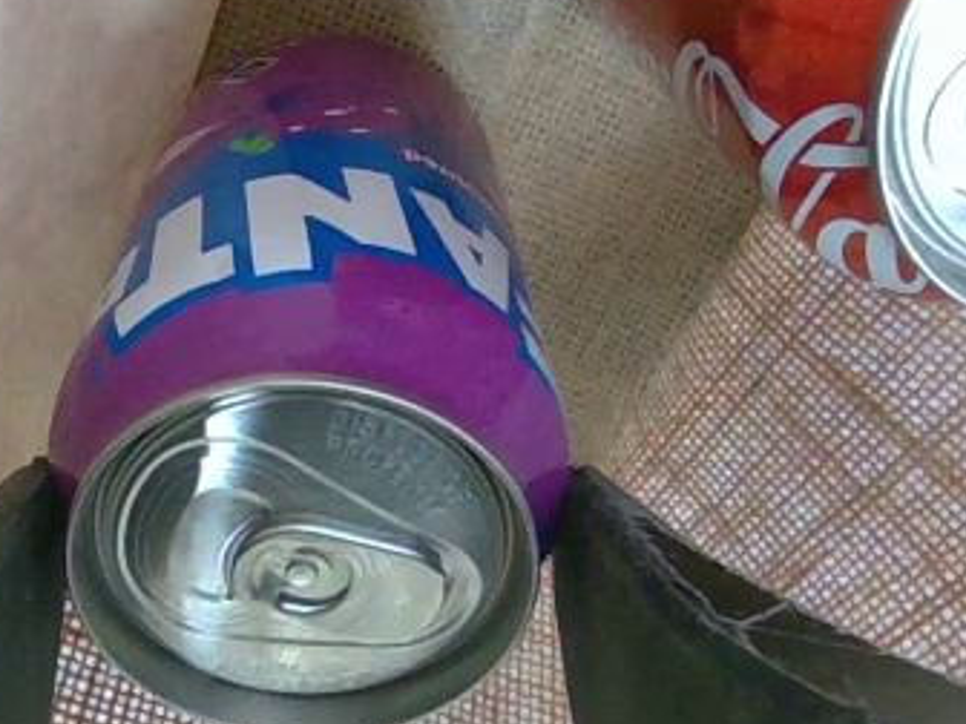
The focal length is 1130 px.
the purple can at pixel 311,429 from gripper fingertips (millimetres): 34
